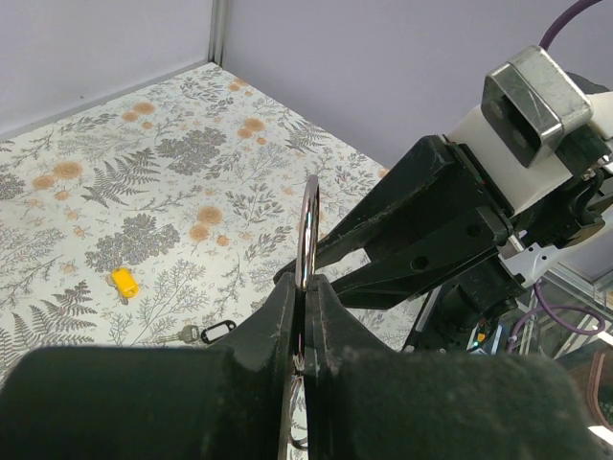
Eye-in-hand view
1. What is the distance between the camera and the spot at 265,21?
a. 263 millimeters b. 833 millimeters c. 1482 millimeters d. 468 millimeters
b
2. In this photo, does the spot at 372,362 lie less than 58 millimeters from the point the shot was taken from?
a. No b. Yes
b
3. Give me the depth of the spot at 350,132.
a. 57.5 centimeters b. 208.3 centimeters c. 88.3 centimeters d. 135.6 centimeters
c
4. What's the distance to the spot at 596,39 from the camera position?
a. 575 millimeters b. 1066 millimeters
a
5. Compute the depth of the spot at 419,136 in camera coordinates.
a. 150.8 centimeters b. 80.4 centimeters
b
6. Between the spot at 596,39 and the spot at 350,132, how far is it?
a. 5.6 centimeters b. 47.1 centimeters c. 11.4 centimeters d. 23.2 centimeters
b
